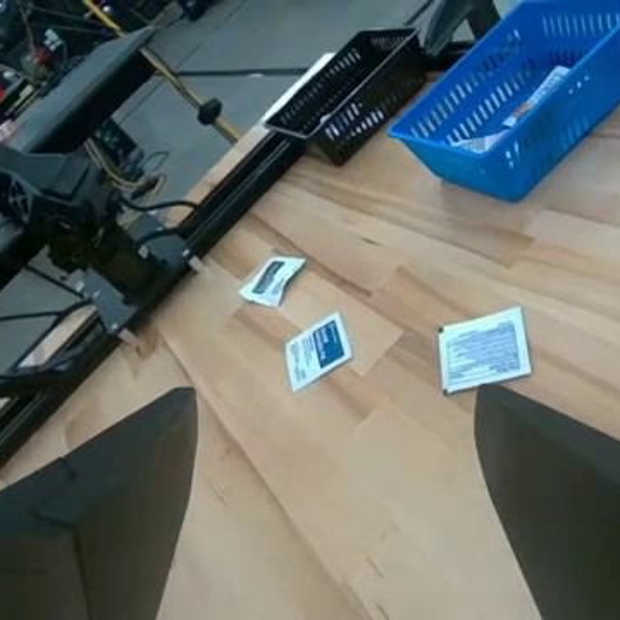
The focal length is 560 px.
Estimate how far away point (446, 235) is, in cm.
40.3
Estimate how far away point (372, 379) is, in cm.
36.0
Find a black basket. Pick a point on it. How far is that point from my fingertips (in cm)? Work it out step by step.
Where the fingertips would meet: at (341, 408), depth ≈ 10.9 cm
Black basket: at (371, 78), depth ≈ 52.7 cm
Ahead = object depth − fingertip depth = 52.7 − 10.9 = 41.8 cm
Right of the fingertips ≈ 6.9 cm
Down from the fingertips ≈ -24.1 cm
Total distance = √(ahead² + right² + down²) = √(41.8² + 6.9² + (-24.1)²) = 48.7 cm
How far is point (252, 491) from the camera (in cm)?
36.2
